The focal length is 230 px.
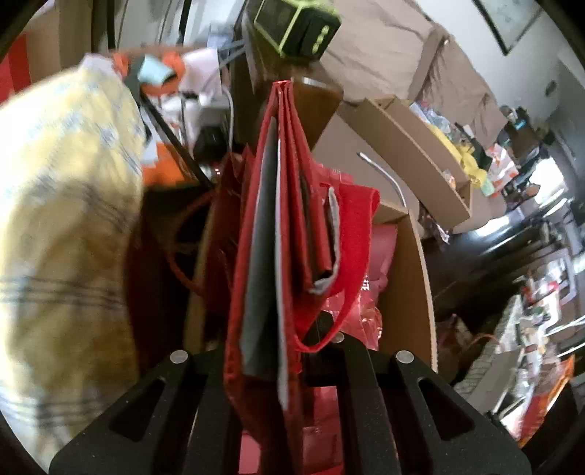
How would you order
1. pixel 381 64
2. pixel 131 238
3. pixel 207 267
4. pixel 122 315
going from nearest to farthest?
pixel 122 315
pixel 131 238
pixel 207 267
pixel 381 64

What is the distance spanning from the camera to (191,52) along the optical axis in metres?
0.364

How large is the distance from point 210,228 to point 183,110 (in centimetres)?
33.2

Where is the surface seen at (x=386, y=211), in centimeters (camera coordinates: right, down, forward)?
(12.0, -3.0, 26.5)

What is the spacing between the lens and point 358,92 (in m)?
0.526

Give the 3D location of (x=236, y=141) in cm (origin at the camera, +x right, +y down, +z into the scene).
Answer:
(-7.5, -12.8, 28.6)

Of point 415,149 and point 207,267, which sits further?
point 415,149

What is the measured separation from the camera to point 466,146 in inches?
23.58

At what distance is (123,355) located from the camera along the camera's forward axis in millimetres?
73

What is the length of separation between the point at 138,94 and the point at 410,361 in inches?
19.36

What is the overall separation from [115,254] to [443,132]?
2.834 ft

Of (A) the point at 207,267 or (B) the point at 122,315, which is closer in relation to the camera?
(B) the point at 122,315

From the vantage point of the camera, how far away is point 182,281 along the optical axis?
132 millimetres

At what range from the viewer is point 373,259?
0.844 feet

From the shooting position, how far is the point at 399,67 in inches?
20.35

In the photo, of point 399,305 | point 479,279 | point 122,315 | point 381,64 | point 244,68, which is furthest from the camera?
point 479,279

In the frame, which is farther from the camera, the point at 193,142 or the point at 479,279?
the point at 479,279

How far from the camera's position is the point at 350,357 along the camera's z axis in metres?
0.068

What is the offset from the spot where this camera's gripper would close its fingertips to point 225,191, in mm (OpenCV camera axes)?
(-52, -70, 43)

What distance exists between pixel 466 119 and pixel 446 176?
2.408ft

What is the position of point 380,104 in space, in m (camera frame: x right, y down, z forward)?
(0.246, -0.361, 0.514)

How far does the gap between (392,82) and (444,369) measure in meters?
1.058

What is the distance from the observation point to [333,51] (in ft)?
1.413

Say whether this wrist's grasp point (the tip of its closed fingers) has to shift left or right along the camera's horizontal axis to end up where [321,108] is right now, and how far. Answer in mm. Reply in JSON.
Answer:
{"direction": "right", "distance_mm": 33}

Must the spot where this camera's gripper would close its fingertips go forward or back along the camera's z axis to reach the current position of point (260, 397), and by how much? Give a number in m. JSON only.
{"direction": "back", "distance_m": 0.076}

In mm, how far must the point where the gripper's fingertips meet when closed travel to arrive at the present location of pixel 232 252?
47

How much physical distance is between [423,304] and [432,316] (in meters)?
0.019
